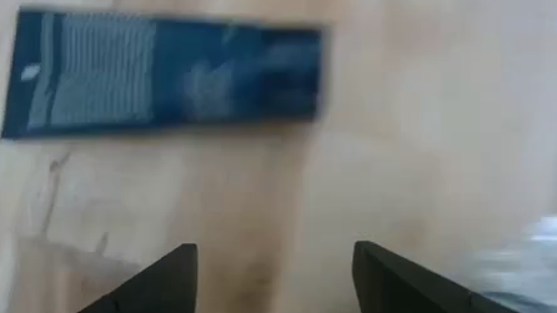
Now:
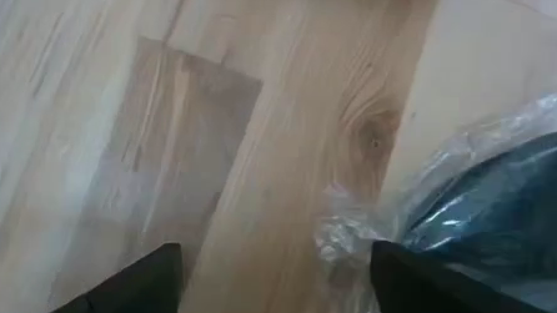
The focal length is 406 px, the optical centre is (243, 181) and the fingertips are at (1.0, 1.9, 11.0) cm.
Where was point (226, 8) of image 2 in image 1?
[99, 192]
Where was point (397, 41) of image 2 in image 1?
[272, 203]
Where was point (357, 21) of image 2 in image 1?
[231, 185]
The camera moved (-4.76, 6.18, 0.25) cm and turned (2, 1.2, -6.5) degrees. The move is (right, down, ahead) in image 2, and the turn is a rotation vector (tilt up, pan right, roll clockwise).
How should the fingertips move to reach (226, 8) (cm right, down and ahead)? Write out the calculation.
In image 1: (99, 192)
Lens distortion: small
Without the rotation = (99, 192) rotated by (-2, -1.2, 6.5) degrees = (88, 189)
Parallax in y = 189 - 8 = 181 px
Pixels from centre = 189 - 181 = 8 px
Depth = (focal length × move down - pixels from centre × move ahead) / parallax = (406 × 6.18 - 8 × 0.25) / 181 = (2509.08 - 2) / 181 = 2507.08 / 181 = 13.9 cm
Right of the camera = (x - centre x) × depth / focal length = (226 - 243) × 13.9 / 406 = -0.6 cm
Down from the camera = (y - centre y) × depth / focal length = (8 - 181) × 13.9 / 406 = -5.9 cm
Offset = (right, down, depth) - fingertips = (-0.6, -5.9, 13.9) - (1.0, 1.9, 11.0) = (-1.6, -7.8, 2.9) cm
Is that point where the fingertips would close? no
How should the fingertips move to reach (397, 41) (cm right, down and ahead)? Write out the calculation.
In image 1: (272, 203)
Lens distortion: small
Without the rotation = (272, 203) rotated by (-2, -1.2, 6.5) degrees = (260, 220)
Parallax in y = 220 - 41 = 179 px
Pixels from centre = 220 - 181 = 39 px
Depth = (focal length × move down - pixels from centre × move ahead) / parallax = (406 × 6.18 - 39 × 0.25) / 179 = (2509.08 - 9.75) / 179 = 2499.33 / 179 = 14.0 cm
Right of the camera = (x - centre x) × depth / focal length = (397 - 243) × 14.0 / 406 = 5.3 cm
Down from the camera = (y - centre y) × depth / focal length = (41 - 181) × 14.0 / 406 = -4.8 cm
Offset = (right, down, depth) - fingertips = (5.3, -4.8, 14.0) - (1.0, 1.9, 11.0) = (4.3, -6.7, 3.0) cm
Is that point where the fingertips would close? no
